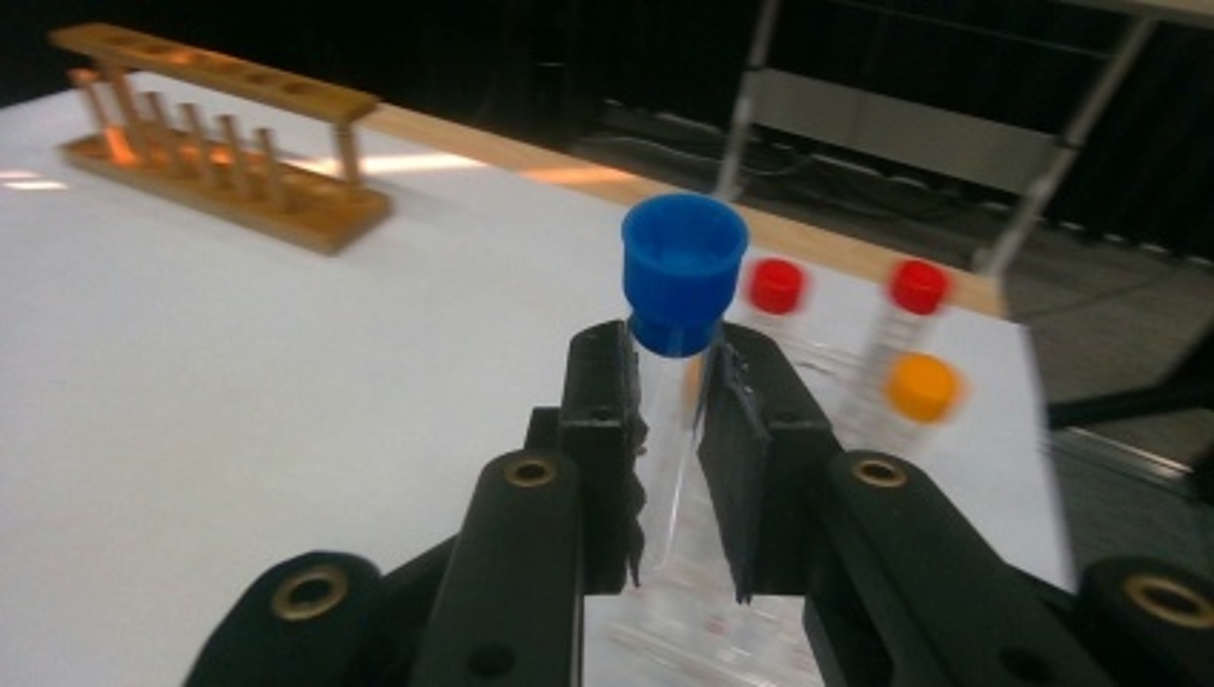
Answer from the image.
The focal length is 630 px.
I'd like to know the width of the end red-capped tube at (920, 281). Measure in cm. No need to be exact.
2 centimeters
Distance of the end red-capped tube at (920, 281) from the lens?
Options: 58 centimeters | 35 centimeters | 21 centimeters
21 centimeters
